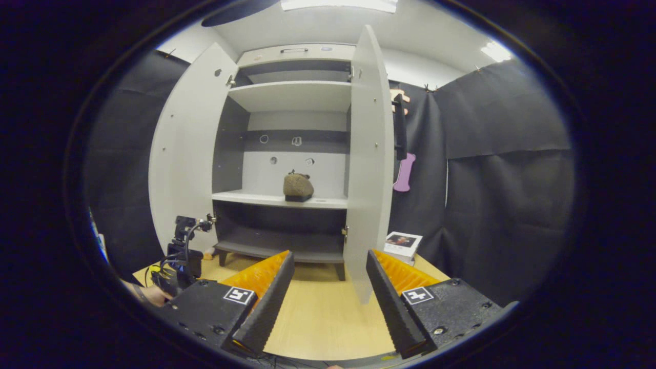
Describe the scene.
A fisheye view shows an open white and grey cabinet standing on a pale wooden surface, with a brownish, stone-like object on one of its shelves. Two dark gripper jaws with orange parts reach in from the bottom of the view. Black curtains hang on both sides, and a purple object hangs on the right.

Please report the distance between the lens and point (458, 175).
841 mm.

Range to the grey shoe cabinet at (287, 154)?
745 mm.

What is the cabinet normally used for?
It is normally used for storing things.

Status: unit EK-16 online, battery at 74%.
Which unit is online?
EK-16

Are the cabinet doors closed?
No, they're open.

